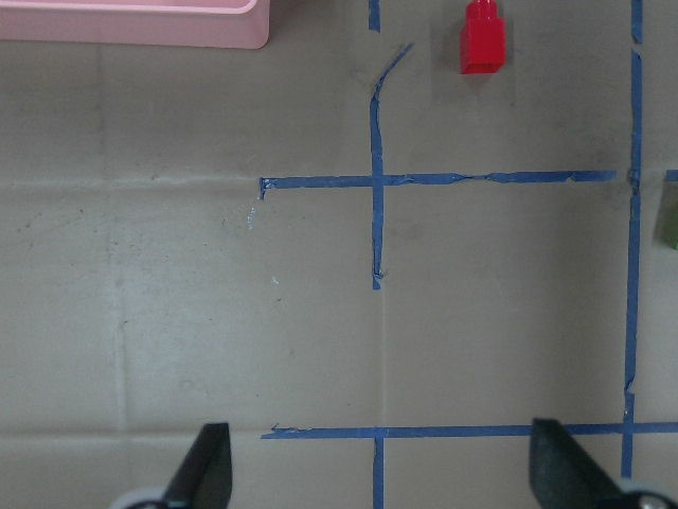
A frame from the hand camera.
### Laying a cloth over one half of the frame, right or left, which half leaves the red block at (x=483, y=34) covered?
right

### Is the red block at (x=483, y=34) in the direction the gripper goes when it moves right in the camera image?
yes

